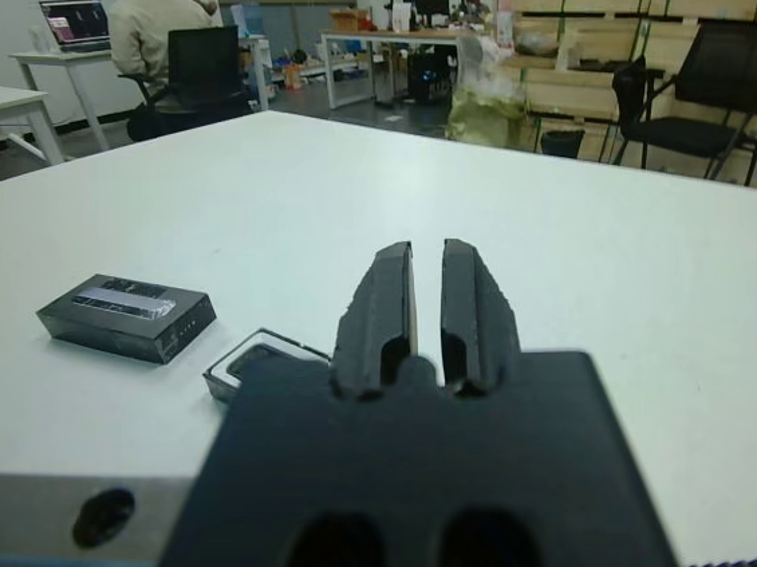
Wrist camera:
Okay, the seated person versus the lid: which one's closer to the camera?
lid
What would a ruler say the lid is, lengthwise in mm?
118
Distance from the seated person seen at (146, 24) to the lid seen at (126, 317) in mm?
1990
